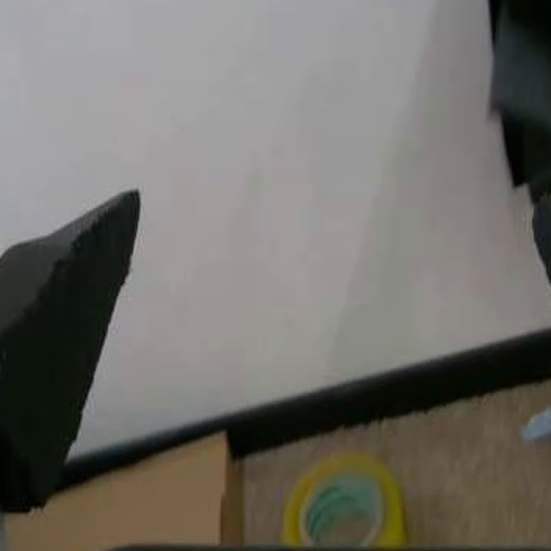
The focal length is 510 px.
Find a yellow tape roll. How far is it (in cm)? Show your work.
Pixel: (349, 482)
Endpoints: (289, 498), (400, 500)
Span in pixels = sqrt((400 - 289)**2 + (500 - 498)**2) = 111 px
Physical span ~ 11.8 cm
Distance = focal length * physical span / span in pixels = 510 * 11.8 / 111 = 54.2 cm
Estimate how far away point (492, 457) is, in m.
0.567
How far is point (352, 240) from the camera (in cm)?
57.9
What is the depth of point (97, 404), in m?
0.646
